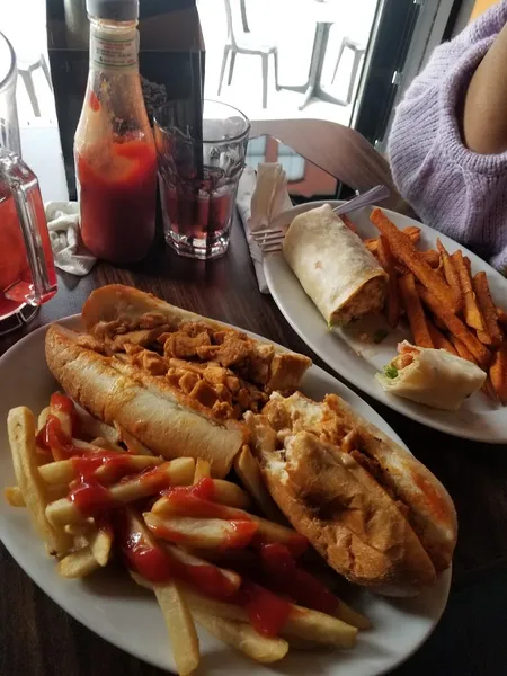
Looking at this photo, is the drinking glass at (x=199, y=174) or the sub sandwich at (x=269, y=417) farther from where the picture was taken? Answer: the drinking glass
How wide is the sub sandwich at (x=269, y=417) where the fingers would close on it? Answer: 8.6cm
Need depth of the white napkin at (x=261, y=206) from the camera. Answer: 76.9cm
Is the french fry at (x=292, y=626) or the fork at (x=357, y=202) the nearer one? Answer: the french fry
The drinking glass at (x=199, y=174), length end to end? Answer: 12.0cm
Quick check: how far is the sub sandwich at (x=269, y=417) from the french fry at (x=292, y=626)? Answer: 13.3cm
